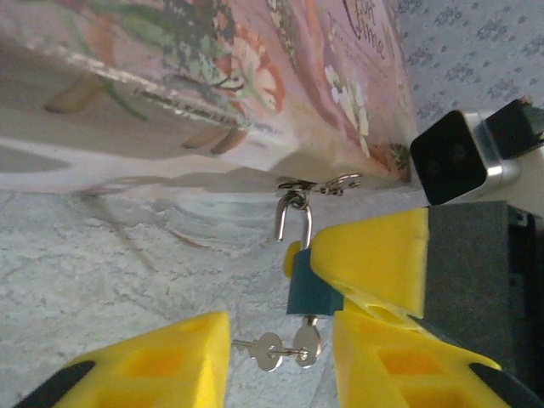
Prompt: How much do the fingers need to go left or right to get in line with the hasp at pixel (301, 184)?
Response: I'd say 0.3 in to the right.

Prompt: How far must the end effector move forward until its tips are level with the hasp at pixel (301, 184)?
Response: Around 2.0 in forward.

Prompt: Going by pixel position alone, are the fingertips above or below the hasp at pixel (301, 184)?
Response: In the image, the fingertips are below the hasp at pixel (301, 184).

